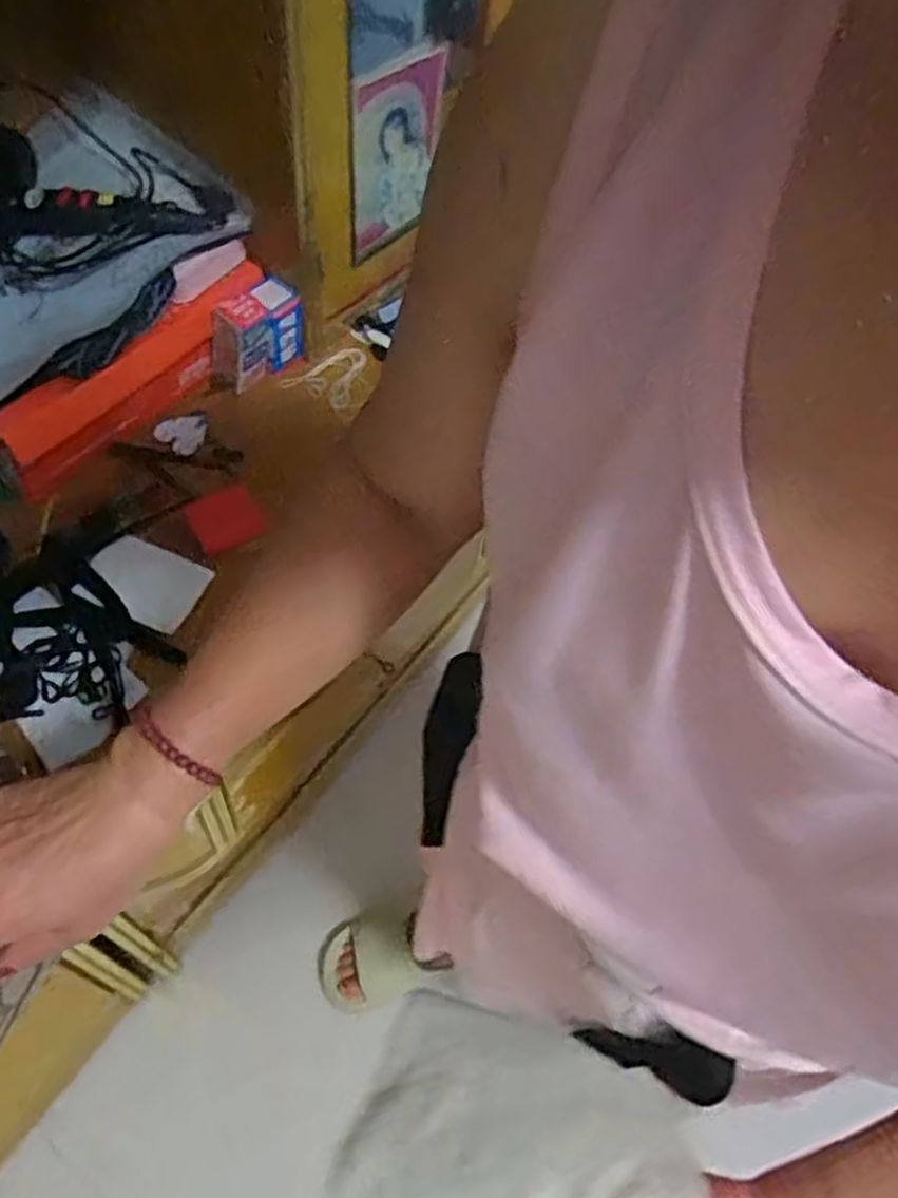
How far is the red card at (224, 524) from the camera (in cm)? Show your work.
Endpoints: (193, 536), (257, 504)
Real span ≈ 6.8 cm
Apparent span = √((257 - 193)² + (536 - 504)²) = 72 px
Focal length ≈ 820 px
Depth = focal length · real span / apparent span = 820 · 6.8 / 72 = 77.4 cm
